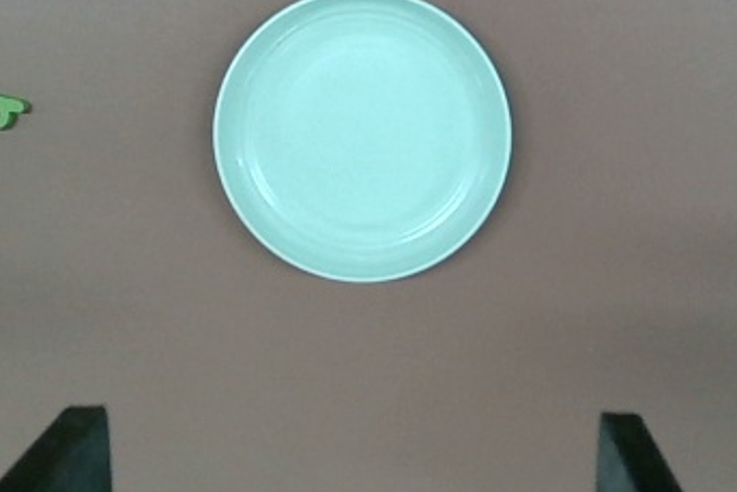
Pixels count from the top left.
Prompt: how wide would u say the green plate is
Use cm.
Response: Approx. 20.2 centimeters

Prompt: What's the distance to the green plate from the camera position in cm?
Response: Approx. 57.7 centimeters

